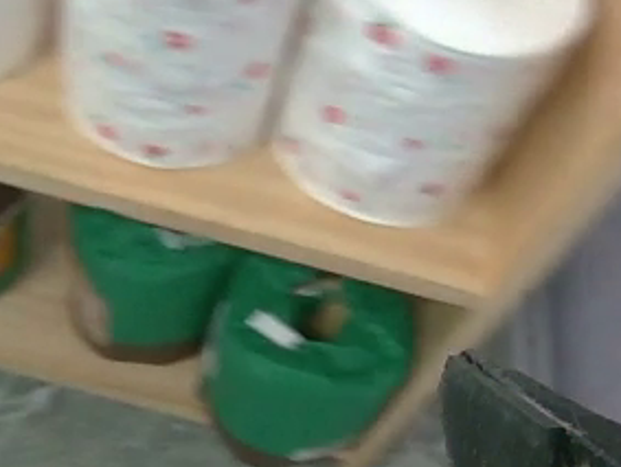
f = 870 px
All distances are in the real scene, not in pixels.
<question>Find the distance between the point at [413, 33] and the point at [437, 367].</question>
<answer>approx 21.0 cm</answer>
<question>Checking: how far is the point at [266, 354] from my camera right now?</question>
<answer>Depth: 47.2 cm.</answer>
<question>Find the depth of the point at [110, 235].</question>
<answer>I'd estimate 47.9 cm.</answer>
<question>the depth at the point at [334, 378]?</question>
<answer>I'd estimate 47.1 cm.</answer>
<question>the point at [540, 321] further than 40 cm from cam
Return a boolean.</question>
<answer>True</answer>
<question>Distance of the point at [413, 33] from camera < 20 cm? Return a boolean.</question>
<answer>False</answer>
